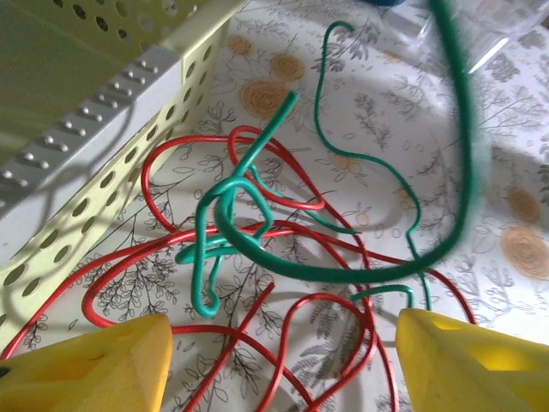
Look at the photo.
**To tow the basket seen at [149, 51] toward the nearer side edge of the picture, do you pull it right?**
no

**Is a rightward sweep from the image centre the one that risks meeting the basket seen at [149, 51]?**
no

